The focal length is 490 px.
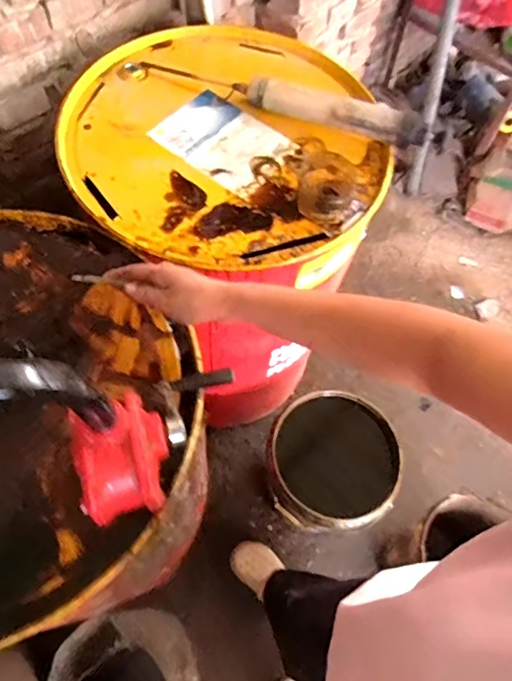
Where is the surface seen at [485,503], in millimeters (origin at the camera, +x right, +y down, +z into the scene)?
(531, 379, 1134)

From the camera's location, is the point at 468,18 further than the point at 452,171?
No

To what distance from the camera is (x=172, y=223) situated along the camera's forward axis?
762mm

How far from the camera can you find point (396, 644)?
31.1 cm

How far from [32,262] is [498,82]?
1.906 meters

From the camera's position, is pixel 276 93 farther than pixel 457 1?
No

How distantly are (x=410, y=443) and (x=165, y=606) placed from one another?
794mm

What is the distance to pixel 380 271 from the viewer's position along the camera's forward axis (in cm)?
172.9

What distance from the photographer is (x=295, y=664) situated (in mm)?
1174

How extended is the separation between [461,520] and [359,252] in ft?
2.988

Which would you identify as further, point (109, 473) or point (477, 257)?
point (477, 257)

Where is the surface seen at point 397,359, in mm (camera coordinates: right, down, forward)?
(127, 17, 439)

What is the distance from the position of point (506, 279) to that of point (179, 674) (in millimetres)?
1631

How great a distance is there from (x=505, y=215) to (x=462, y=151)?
0.961ft

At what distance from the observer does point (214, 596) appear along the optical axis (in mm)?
1286

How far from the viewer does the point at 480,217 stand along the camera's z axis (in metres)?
1.859

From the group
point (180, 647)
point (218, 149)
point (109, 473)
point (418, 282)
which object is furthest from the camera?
point (418, 282)

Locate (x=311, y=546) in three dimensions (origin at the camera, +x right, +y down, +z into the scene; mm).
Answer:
(156, 580, 1386)

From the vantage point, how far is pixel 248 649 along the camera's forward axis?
4.110ft

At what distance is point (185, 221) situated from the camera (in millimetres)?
767

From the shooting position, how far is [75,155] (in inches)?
31.15

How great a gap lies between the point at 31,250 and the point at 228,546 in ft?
3.163

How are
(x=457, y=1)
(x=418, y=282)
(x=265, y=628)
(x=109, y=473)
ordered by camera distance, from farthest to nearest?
1. (x=418, y=282)
2. (x=457, y=1)
3. (x=265, y=628)
4. (x=109, y=473)
